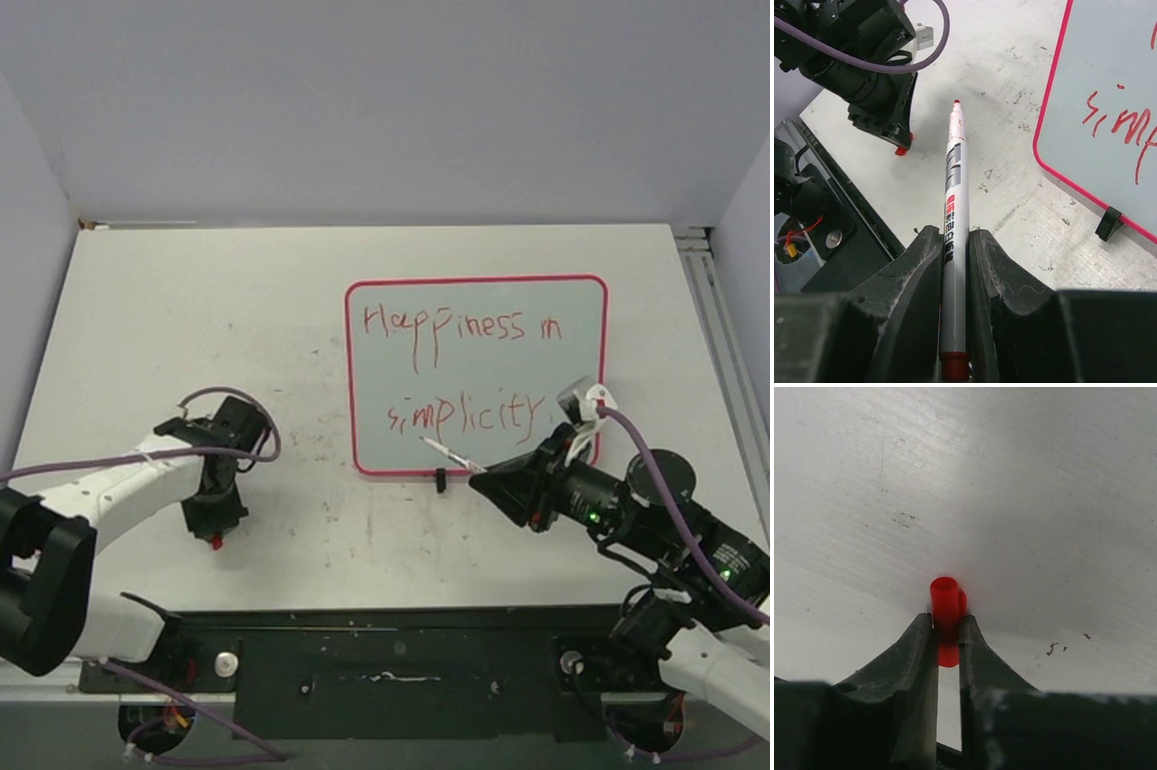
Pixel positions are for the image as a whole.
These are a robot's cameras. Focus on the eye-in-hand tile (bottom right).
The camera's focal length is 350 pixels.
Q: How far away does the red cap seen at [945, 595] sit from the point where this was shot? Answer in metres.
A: 0.134 metres
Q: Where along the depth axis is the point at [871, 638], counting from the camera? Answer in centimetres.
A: 16.9 centimetres
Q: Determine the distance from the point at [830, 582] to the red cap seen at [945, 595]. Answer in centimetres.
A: 5.5 centimetres
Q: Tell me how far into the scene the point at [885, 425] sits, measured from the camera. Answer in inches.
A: 4.4 inches
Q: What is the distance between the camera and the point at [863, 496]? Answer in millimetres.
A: 126 millimetres
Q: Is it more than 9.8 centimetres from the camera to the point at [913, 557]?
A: yes
